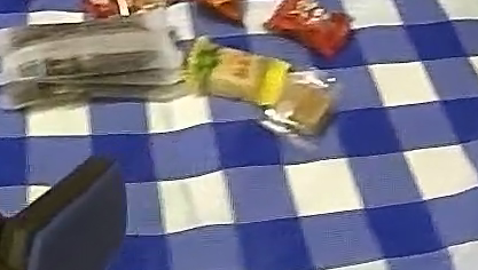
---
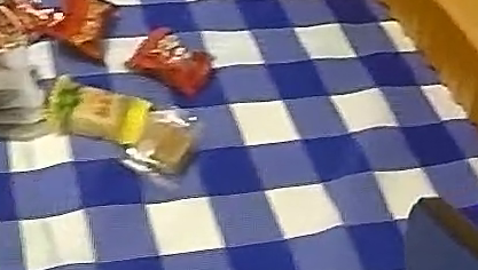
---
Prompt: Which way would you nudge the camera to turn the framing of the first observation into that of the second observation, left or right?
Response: right

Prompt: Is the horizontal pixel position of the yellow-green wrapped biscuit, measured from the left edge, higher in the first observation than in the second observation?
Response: yes

